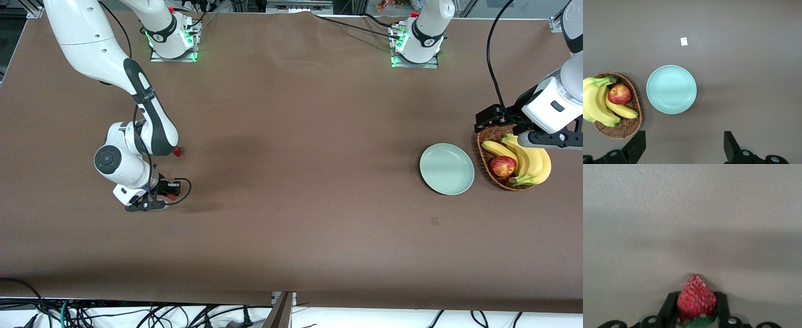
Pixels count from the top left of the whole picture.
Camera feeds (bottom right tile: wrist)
How far are point (789, 225) and the strawberry at (696, 300) from each other? Roughly is fine.
Best guess: 9 cm.
How far are point (592, 198) and point (775, 270) from each other? Roughly is fine.
Best guess: 15 cm.
How far are point (637, 260) and point (591, 267) from each other? Roughly is fine.
Best guess: 4 cm.
How far are point (607, 265) and point (795, 322) from each other? Roughly is fine.
Best guess: 16 cm.
Which is closest to the camera between point (591, 267) and the strawberry at (696, 300)?
The strawberry at (696, 300) is the nearer one.
Along the viewing direction, how far away is point (789, 225)? Roughly is fine.
Roughly 14 cm.
How far from the camera would you say point (637, 260) is? Roughly is fine.
Estimated at 16 cm.
Judge whether point (592, 198) lies more than 30 cm away from the camera.
No
